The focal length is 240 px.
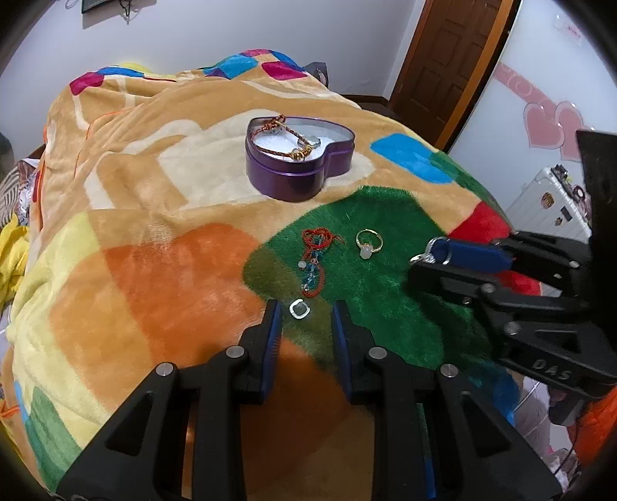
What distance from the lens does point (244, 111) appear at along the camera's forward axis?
242 millimetres

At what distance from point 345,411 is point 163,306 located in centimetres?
9.4

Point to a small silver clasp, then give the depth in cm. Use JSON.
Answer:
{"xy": [297, 309], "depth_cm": 12.4}

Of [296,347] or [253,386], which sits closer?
[253,386]

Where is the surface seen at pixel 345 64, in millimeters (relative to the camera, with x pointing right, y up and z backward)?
(279, 1425, -1415)

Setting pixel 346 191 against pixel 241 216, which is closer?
pixel 241 216

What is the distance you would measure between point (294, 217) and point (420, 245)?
0.097 metres

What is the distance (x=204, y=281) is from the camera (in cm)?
11.4

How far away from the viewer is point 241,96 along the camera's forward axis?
252 mm

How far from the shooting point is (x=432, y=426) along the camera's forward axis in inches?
2.03

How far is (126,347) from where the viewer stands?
0.069 m

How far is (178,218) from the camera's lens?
143 mm

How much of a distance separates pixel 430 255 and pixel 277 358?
0.384 feet

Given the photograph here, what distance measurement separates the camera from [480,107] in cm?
75.2

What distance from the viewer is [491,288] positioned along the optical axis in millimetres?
88

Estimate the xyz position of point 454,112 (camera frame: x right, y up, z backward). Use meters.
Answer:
(0.713, 0.670, -0.861)

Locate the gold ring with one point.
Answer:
(367, 243)

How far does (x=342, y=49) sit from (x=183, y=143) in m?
1.768

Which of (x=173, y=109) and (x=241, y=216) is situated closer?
(x=241, y=216)
